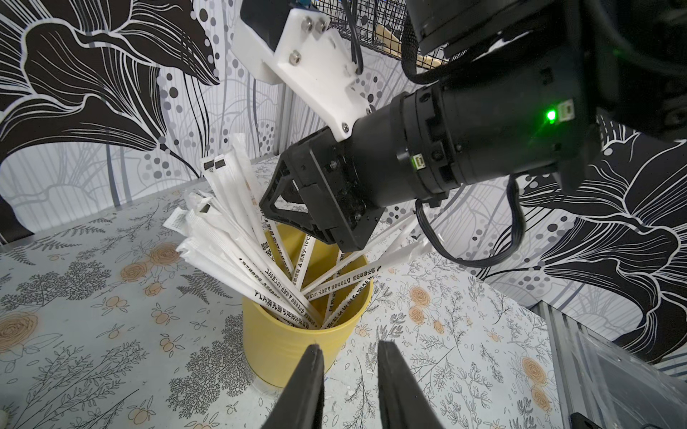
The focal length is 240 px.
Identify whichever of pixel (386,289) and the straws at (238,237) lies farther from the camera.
Pixel (386,289).
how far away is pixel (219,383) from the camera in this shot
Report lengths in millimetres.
262 mm.
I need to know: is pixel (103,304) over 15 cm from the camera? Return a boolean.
True
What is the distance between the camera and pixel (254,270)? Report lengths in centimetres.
17.1 cm.
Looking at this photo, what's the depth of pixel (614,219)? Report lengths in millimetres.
413 mm.
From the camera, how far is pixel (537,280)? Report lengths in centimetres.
51.6 cm.
